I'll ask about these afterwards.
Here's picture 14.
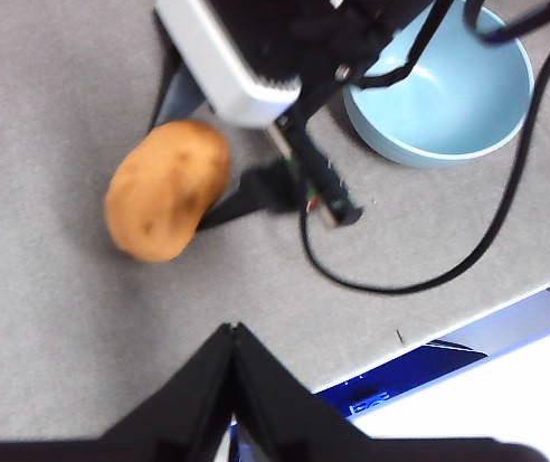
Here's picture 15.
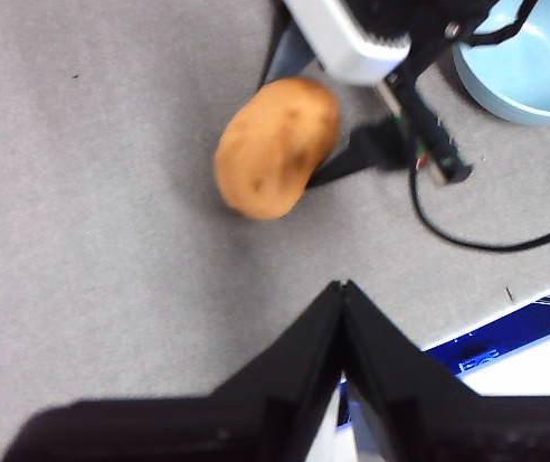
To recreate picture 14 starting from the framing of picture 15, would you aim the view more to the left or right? Right
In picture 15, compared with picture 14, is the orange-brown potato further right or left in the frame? Right
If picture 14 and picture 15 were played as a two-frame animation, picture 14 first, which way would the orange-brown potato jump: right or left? Right
